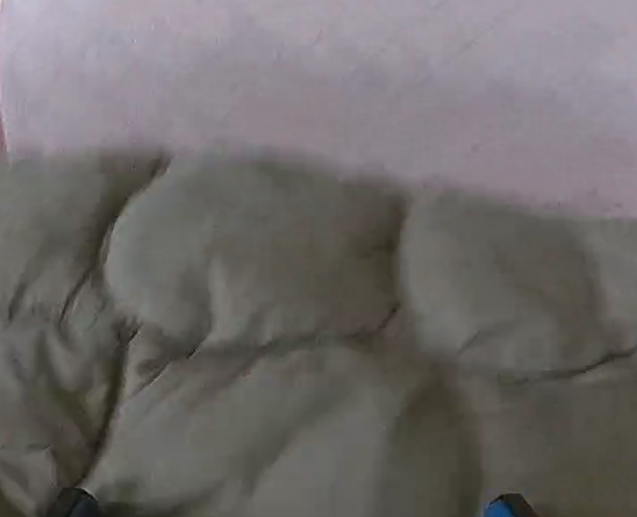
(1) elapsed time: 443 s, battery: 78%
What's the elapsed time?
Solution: The elapsed time is 443 seconds.
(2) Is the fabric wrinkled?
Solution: Yes, the fabric has visible creases and folds.
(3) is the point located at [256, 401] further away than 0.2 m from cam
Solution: No.
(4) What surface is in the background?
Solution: The background is a plain, pale pink surface.
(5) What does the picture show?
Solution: A puffy, quilted grey-brown fabric item lies against a plain pale pink surface, with two gripper tips just visible at the bottom edge.
